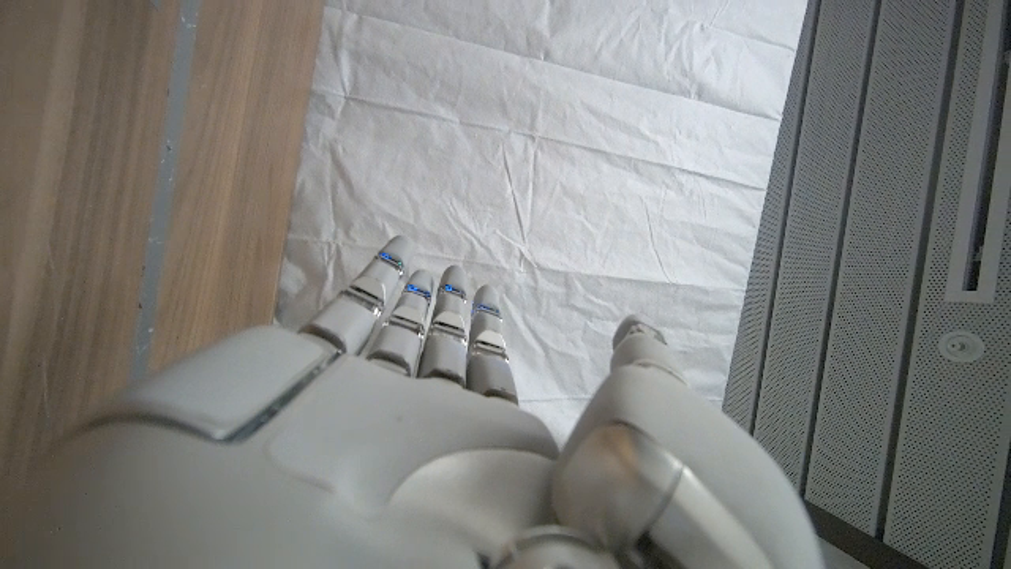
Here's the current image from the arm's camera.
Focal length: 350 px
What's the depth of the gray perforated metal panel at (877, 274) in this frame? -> The camera is 1069 millimetres from the gray perforated metal panel at (877, 274).
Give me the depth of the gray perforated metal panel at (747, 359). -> The depth is 1426 millimetres.
